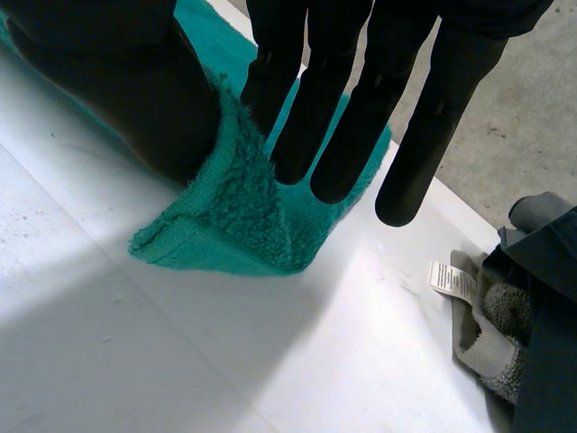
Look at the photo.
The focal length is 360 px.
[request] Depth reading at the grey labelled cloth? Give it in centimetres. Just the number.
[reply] 21.6
